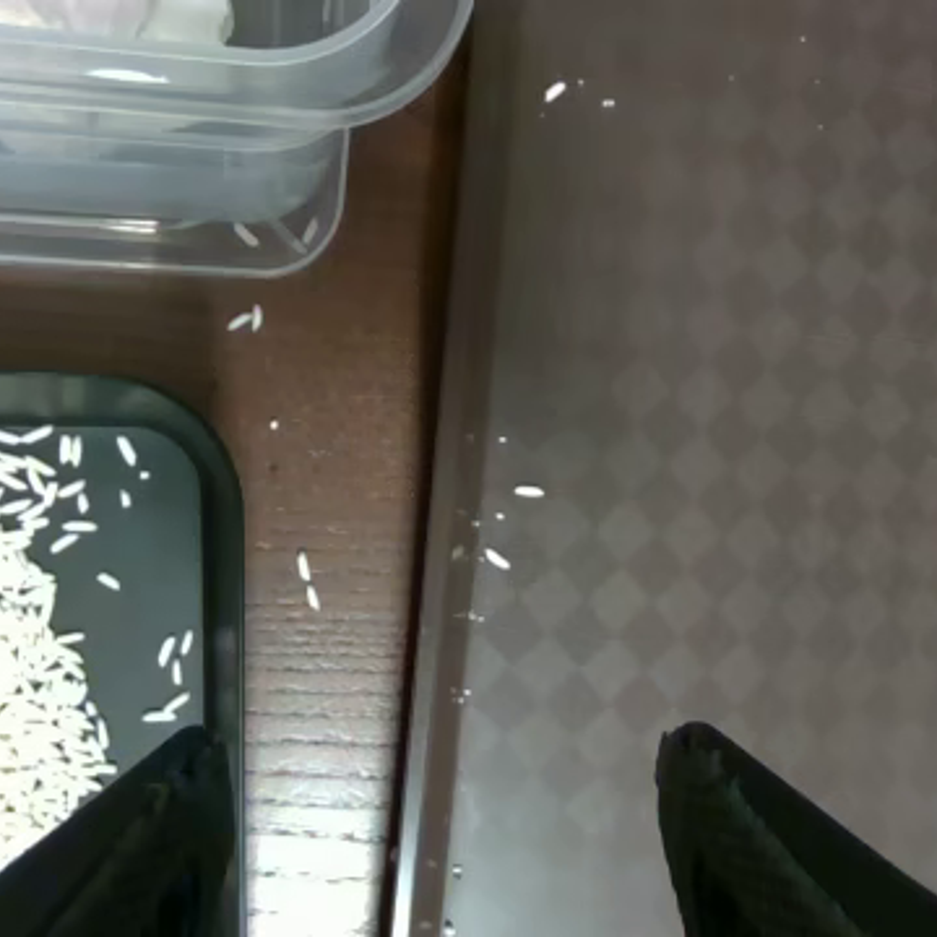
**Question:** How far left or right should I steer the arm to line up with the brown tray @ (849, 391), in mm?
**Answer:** 110 millimeters right.

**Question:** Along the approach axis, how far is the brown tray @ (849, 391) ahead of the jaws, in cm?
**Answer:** 14.1 centimeters.

